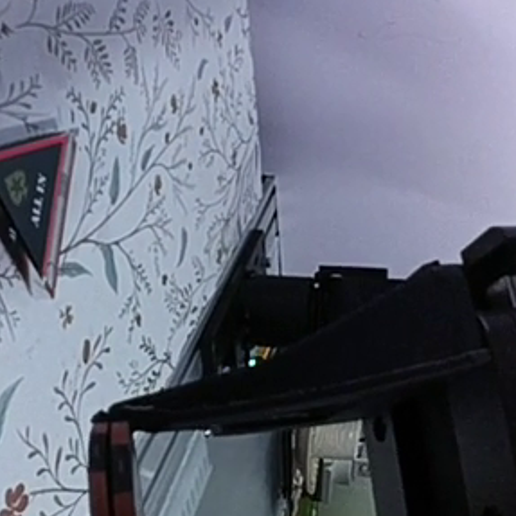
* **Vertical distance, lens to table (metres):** 0.125
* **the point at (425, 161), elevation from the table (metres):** 0.172
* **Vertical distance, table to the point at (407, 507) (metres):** 0.137
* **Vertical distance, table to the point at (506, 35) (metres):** 0.259
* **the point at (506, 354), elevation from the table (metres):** 0.152
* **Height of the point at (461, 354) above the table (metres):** 0.142
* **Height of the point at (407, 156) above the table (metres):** 0.152
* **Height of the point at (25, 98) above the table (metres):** 0.000
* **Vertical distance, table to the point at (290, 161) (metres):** 0.022
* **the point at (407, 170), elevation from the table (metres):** 0.152
